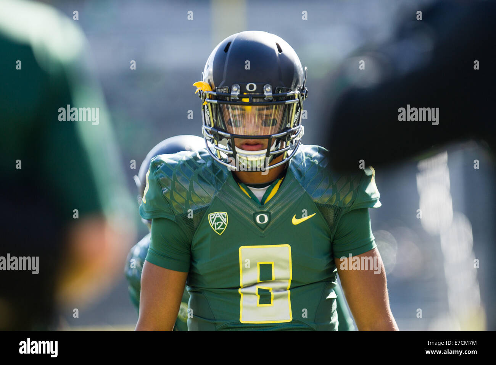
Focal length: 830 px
Question: Depth to the football player near (258,209), please. Reply in plain English.
Answer: The depth is 194 centimeters.

Question: Could you work out the distance between the green football jersey near (256,239) and the black football helmet near (253,100)? Reply in plain English.
Answer: Around 32 centimeters, point to point.

Question: Please tell me the depth of the black football helmet near (253,100) as seen from the camera. Reply in plain English.
Answer: It's roughly 194 centimeters from the lens.

Question: How far do you reckon the football player near (258,209) is from the point at (234,255)? Reply in plain English.
Answer: Close to 12 centimeters.

